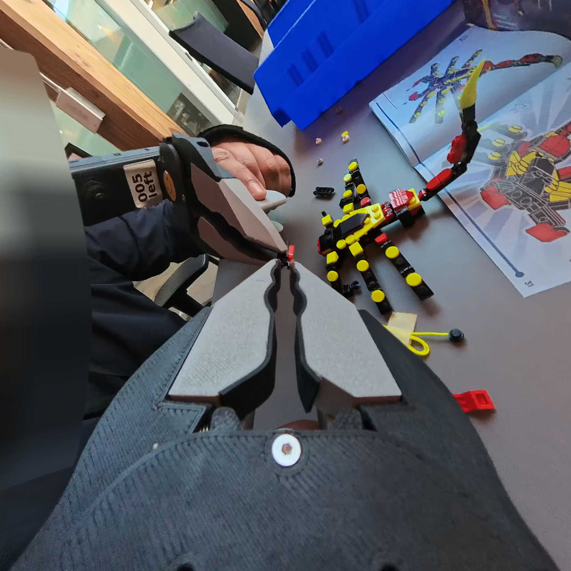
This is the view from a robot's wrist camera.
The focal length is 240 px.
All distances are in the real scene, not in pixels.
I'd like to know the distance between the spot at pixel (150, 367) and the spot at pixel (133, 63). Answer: about 511.5 centimetres
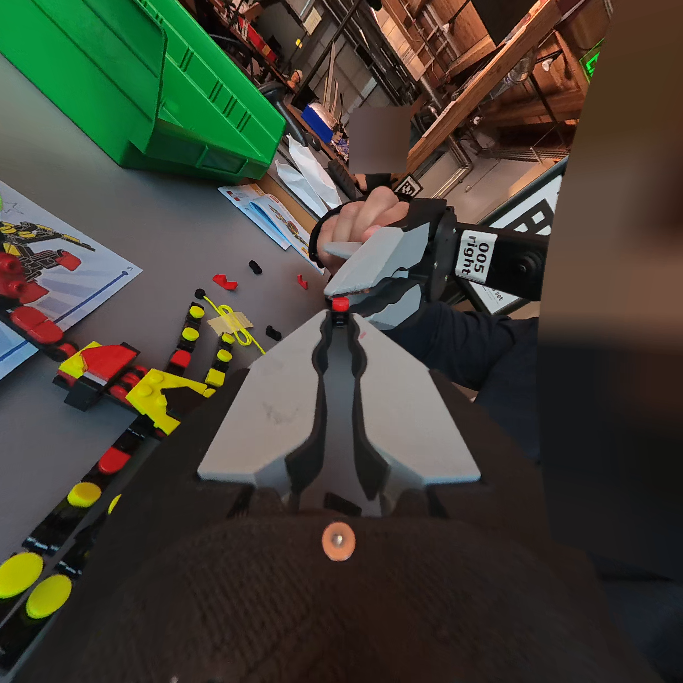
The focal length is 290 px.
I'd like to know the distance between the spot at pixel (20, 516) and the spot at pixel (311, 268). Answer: about 35.8 centimetres
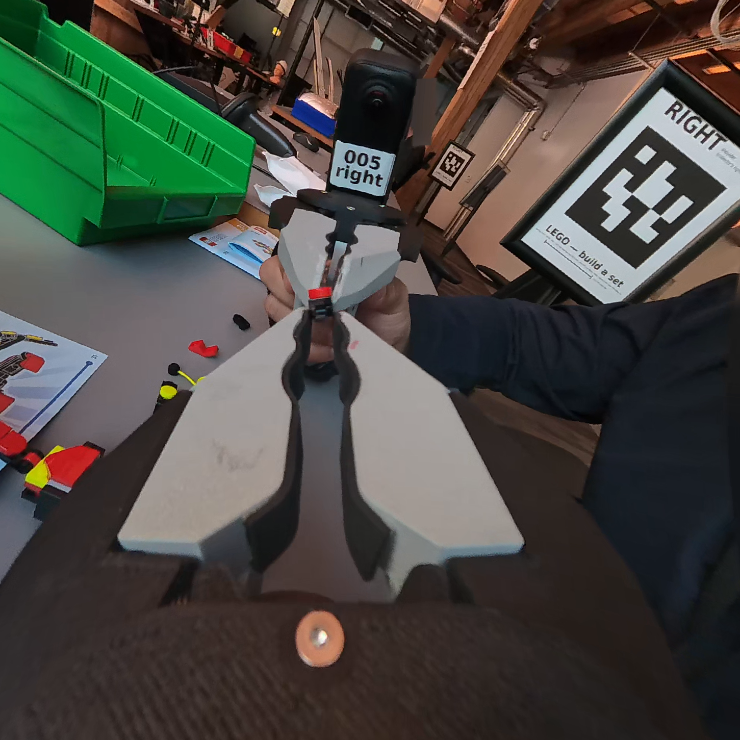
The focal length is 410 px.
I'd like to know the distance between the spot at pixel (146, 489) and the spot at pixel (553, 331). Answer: about 42.3 centimetres
